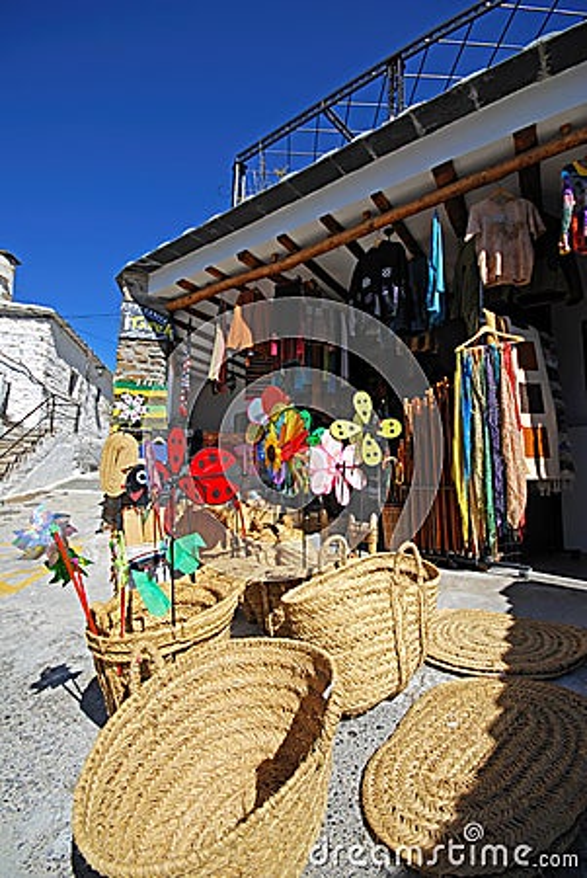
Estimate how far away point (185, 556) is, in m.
1.702
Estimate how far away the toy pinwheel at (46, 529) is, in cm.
157.6
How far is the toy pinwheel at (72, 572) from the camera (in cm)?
158.4
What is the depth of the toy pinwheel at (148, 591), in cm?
147.3
